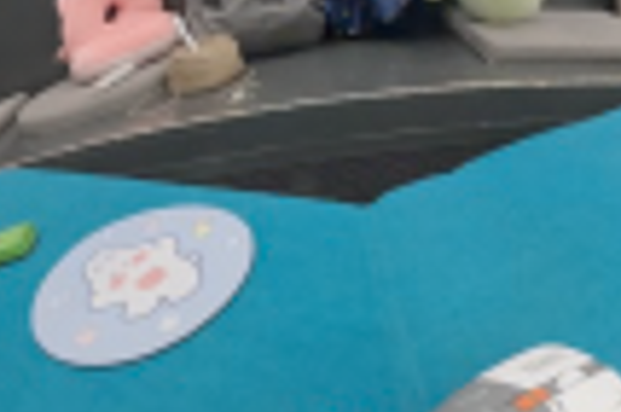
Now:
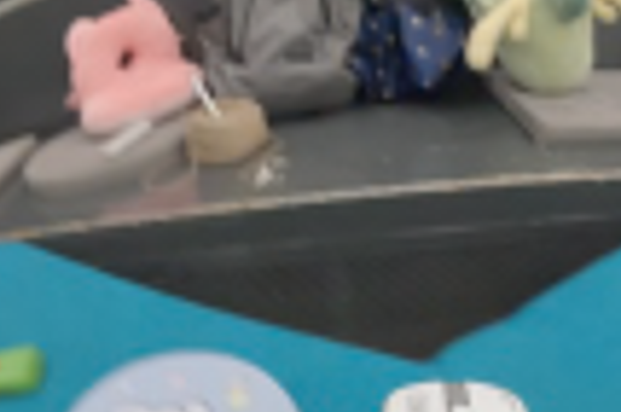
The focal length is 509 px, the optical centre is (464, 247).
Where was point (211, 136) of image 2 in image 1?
[191, 67]
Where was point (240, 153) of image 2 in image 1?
[217, 81]
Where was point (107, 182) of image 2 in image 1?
[95, 115]
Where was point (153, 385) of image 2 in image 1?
[131, 233]
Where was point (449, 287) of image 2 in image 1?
hidden
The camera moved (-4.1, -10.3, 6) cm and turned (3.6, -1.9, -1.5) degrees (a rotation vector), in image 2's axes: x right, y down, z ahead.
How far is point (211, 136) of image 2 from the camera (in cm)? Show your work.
In image 1: (191, 67)
Lens distortion: too large to triangulate
Depth ≈ 74.0 cm
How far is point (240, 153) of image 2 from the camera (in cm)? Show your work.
In image 1: (217, 81)
Lens distortion: too large to triangulate
Depth ≈ 76.0 cm
